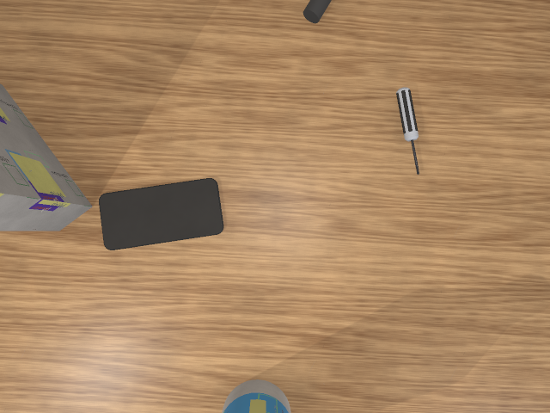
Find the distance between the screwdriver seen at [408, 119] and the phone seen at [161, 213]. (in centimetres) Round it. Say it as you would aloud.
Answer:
thirty-five centimetres
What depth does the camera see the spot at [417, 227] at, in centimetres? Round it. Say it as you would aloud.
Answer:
fifty centimetres
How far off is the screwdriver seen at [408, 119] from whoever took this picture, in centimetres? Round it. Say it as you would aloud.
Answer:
forty-nine centimetres
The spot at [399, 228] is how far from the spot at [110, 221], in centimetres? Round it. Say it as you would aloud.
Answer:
thirty-eight centimetres
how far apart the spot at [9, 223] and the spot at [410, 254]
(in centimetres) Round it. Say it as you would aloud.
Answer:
forty-seven centimetres
